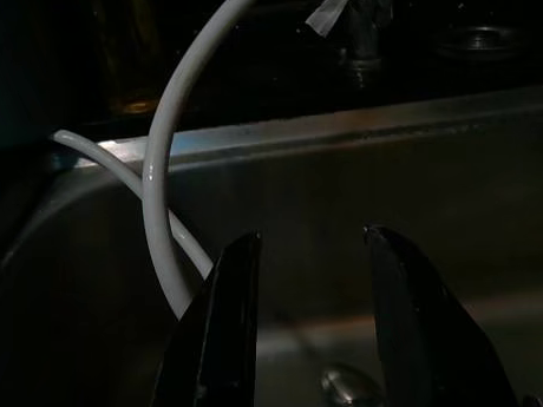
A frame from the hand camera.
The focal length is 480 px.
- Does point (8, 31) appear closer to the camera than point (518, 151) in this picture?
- Yes.
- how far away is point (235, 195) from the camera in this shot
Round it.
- 14 in.
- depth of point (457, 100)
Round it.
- 14 in.
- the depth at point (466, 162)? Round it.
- 14 in.
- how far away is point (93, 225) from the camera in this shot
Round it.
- 13 in.
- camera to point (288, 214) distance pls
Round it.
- 15 in.
